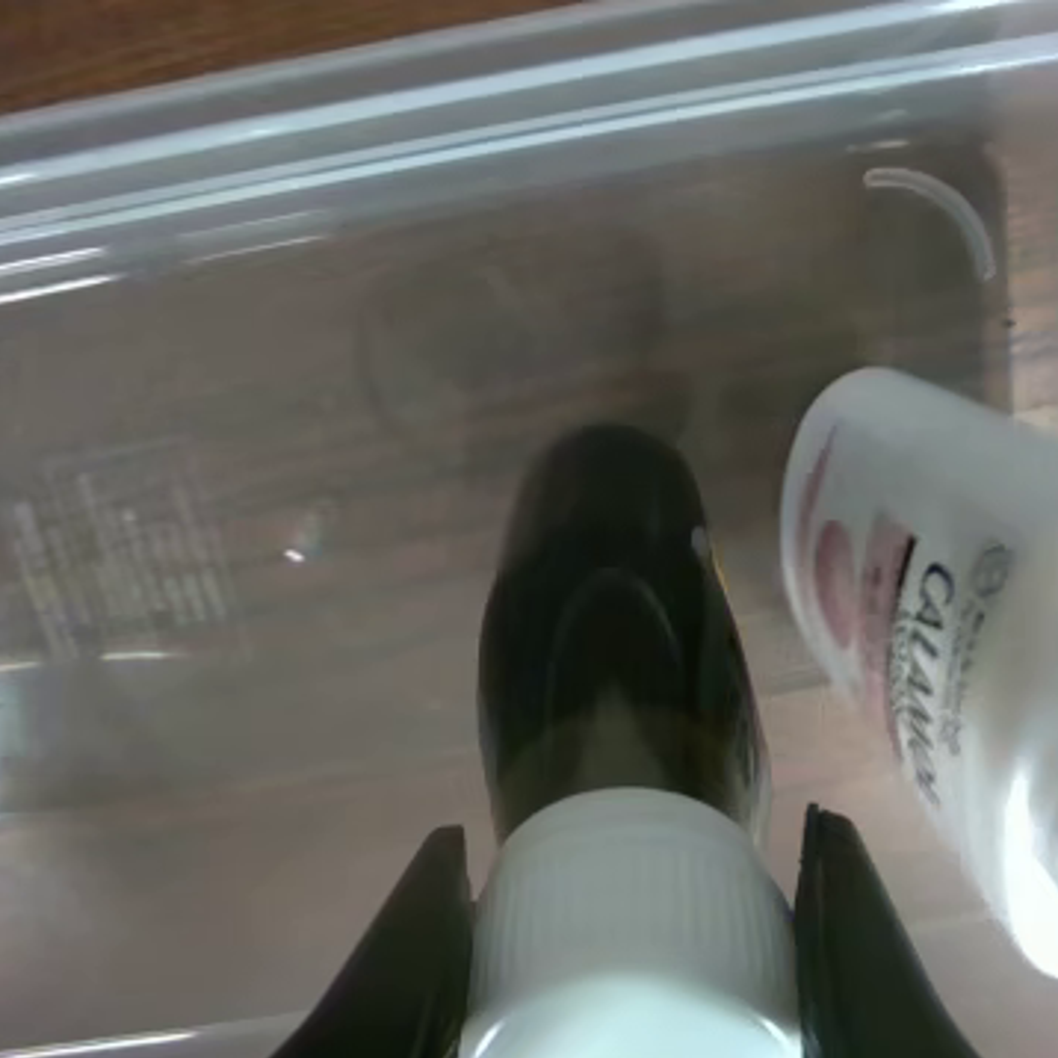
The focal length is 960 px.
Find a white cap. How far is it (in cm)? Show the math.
Position in the image: (630, 950)
Edges: (477, 926), (790, 926)
Span in pixels = 790 - 477 = 313 px
Actual span: about 2.4 cm
Depth = focal length * actual span / span in pixels = 960 * 2.4 / 313 = 7.4 cm
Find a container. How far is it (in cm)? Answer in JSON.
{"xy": [119, 367], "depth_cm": 19.0}
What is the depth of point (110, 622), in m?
0.207
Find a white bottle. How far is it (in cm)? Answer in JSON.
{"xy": [1038, 616], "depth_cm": 10.6}
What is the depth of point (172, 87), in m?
0.175
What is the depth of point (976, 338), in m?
0.189
